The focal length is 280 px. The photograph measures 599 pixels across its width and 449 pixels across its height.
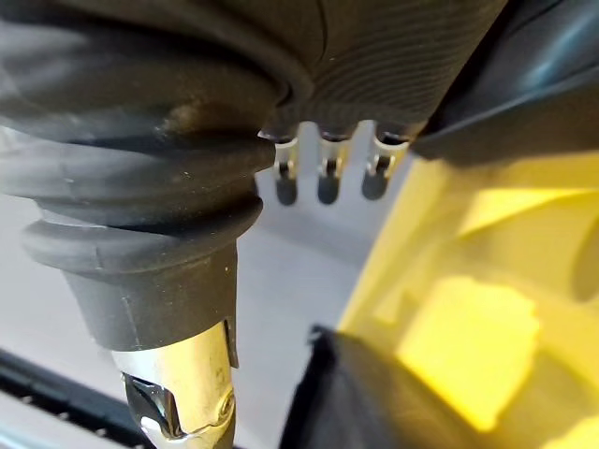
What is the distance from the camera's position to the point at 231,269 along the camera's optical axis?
0.073 meters

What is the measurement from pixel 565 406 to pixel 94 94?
0.192 m

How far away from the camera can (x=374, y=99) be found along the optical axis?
7.6cm

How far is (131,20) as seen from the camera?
39 millimetres

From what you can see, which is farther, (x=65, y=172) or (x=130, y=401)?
(x=130, y=401)

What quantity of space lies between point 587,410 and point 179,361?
160 millimetres

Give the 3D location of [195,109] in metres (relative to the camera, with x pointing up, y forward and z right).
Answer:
(0.022, 0.049, -0.017)

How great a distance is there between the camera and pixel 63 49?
0.038 metres

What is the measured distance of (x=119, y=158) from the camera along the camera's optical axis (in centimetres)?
4.7

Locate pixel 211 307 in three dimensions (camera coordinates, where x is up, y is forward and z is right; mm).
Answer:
(-18, 72, -20)

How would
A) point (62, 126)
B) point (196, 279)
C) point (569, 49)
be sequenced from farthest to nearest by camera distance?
1. point (569, 49)
2. point (196, 279)
3. point (62, 126)

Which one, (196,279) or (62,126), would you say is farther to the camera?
(196,279)

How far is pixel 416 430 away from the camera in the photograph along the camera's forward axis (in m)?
0.110

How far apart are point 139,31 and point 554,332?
0.648 ft

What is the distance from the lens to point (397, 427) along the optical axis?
0.105 m

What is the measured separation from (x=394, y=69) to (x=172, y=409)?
10.7cm

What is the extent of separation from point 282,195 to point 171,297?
11.4 centimetres

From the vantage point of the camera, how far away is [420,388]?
5.90 inches

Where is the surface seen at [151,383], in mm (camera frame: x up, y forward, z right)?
(-40, 76, -38)

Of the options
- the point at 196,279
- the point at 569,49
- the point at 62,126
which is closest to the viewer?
the point at 62,126

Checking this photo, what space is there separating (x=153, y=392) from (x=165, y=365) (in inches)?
0.43

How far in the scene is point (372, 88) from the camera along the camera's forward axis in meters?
0.071

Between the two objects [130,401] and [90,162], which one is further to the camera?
[130,401]
